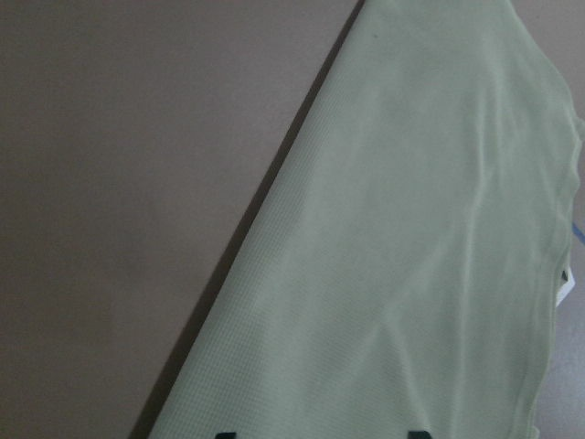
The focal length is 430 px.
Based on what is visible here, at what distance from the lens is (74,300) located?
0.202m

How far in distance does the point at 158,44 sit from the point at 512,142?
1.185ft

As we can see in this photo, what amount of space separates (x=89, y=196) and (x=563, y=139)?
0.512 metres

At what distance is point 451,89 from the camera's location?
0.380m

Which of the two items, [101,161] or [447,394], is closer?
[101,161]

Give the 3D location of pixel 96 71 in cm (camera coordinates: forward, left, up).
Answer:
(21.7, 10.0, 7.7)

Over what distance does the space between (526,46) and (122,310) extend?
48.6cm

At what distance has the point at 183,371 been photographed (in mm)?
228

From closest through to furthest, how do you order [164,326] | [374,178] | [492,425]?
[164,326]
[374,178]
[492,425]

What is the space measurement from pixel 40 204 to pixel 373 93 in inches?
9.33

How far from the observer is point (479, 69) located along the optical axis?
410 millimetres

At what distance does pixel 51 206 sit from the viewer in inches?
7.87

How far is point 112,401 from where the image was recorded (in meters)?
0.208

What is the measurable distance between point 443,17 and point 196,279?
0.323 m

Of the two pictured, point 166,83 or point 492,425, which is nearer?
point 166,83

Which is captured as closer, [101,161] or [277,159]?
[101,161]

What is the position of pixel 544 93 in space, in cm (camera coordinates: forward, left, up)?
(47.9, -28.4, 14.5)

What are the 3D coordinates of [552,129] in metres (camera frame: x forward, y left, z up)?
(0.484, -0.296, 0.106)

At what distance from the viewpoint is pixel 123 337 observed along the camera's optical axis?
0.214m

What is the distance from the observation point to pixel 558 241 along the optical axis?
0.472 metres

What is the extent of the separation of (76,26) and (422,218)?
271 millimetres

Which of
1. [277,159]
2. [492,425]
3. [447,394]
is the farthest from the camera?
[492,425]

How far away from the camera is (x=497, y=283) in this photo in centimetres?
40.1
